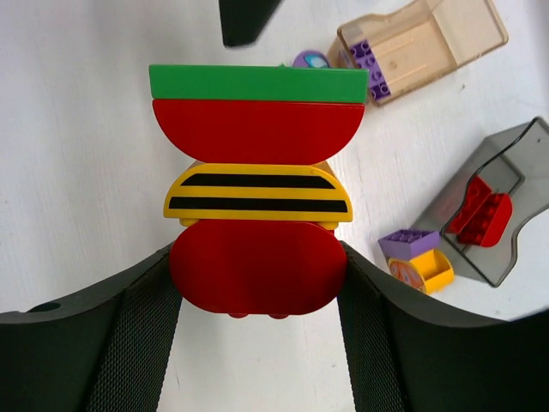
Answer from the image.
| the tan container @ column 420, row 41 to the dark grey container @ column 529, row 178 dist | 20.2 centimeters |
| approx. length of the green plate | 6.3 centimeters |
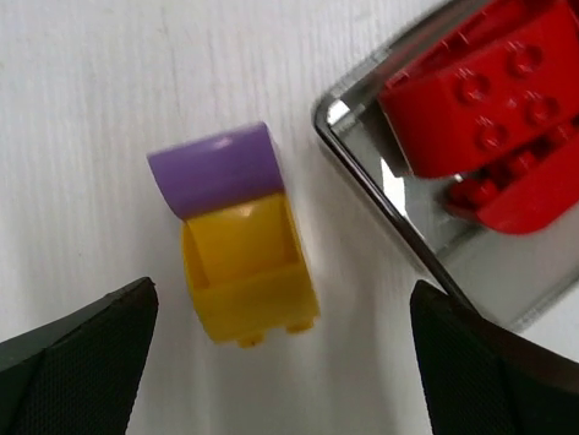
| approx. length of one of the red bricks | 6.2 centimeters |
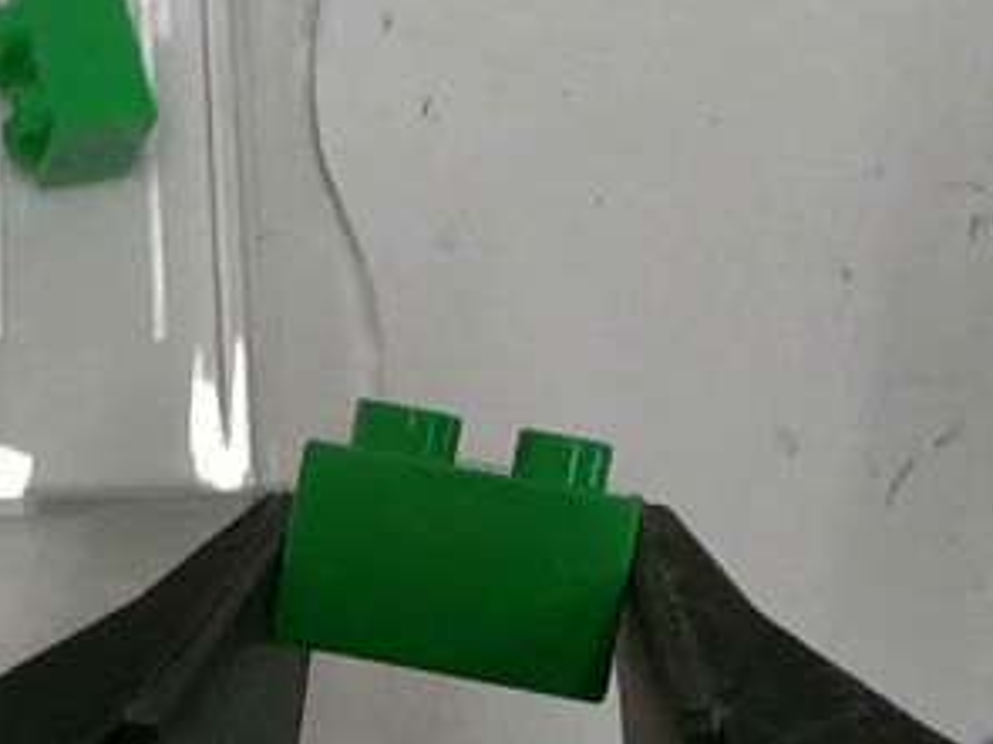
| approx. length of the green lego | 3.1 centimeters |
